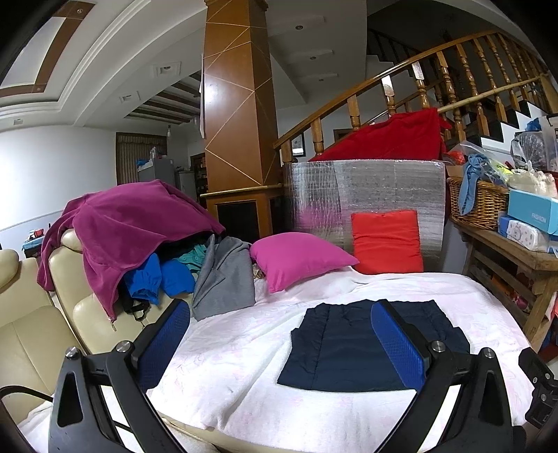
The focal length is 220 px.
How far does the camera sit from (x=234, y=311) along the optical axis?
0.80 metres

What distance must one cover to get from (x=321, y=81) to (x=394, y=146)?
3448 millimetres

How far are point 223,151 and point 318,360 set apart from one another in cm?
117.4

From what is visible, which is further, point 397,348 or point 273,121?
point 273,121

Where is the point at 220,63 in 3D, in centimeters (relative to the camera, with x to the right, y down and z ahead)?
(-38.3, -114.5, 100.2)

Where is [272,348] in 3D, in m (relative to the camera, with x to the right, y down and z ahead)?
(-0.020, 0.314, 0.555)

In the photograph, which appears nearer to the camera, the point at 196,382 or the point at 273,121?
the point at 196,382

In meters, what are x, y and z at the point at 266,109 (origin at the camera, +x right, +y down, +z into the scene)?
(-0.081, -0.825, 1.171)

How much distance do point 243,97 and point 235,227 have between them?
79.4cm

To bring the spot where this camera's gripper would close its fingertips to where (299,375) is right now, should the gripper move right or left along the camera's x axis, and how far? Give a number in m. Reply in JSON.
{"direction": "right", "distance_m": 0.047}

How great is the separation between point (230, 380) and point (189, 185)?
4.95m

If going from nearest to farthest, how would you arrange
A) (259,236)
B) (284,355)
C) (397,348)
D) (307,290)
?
(397,348)
(284,355)
(307,290)
(259,236)

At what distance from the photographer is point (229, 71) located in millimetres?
1006

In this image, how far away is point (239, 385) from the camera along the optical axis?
0.43 m

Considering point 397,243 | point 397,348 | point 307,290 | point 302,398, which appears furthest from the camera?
point 397,243

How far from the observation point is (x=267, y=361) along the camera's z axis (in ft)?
1.67

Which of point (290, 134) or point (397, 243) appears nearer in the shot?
point (397, 243)

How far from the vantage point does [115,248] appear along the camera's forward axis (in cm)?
53.0

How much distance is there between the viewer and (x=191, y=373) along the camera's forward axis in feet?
1.55

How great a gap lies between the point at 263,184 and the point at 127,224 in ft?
2.45

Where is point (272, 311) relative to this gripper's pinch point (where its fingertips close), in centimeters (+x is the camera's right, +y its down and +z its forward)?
(-2.6, 23.7, 65.0)

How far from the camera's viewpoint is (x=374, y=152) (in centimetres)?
108.8

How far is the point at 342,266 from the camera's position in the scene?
871mm

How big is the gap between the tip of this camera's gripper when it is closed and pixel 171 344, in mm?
71

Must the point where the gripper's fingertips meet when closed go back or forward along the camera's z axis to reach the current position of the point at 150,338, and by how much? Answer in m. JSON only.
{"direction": "back", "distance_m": 0.056}

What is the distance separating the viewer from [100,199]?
60.4 centimetres

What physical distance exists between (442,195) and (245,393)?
1336mm
